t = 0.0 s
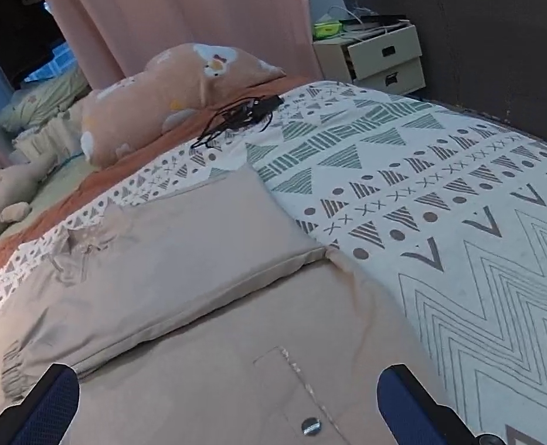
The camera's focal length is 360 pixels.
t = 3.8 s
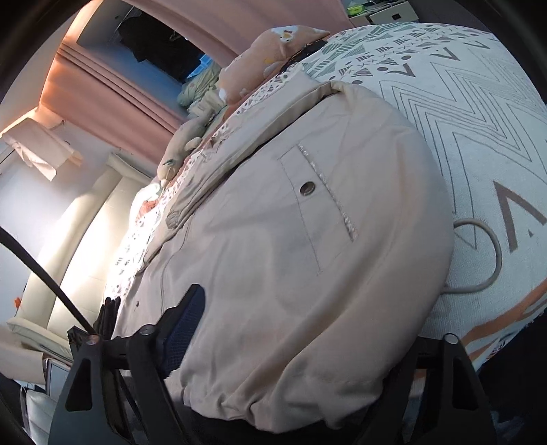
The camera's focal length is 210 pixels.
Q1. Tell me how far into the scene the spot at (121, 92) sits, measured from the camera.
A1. 1.18 m

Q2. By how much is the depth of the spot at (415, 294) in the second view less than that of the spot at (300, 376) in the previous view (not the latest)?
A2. 0.25 m

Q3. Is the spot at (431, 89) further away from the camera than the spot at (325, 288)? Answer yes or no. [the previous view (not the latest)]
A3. yes

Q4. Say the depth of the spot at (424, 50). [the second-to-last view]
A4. 1.51 m

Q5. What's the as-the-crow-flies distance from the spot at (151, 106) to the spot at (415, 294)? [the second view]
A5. 1.97 m

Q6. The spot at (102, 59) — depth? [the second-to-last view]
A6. 1.43 m

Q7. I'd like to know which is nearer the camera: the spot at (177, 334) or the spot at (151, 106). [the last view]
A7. the spot at (177, 334)

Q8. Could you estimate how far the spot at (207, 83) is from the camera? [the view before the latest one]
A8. 1.10 m

